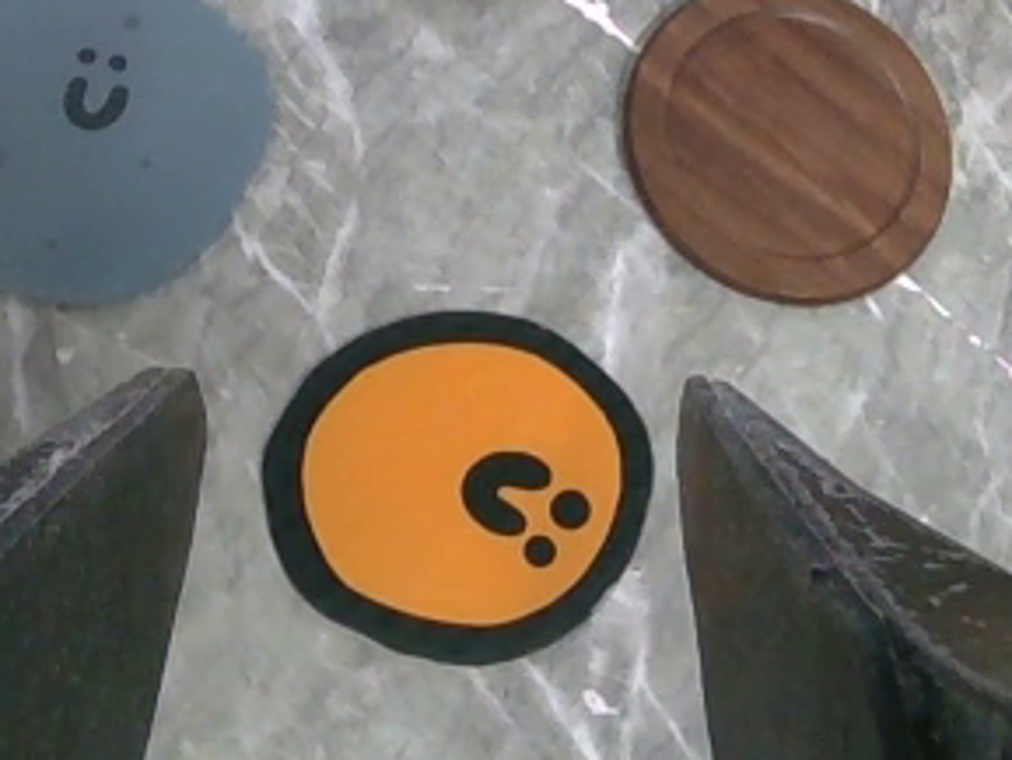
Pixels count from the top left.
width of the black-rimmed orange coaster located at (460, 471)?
8.5 cm.

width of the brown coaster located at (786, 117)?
9.1 cm.

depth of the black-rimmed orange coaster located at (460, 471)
32.3 cm.

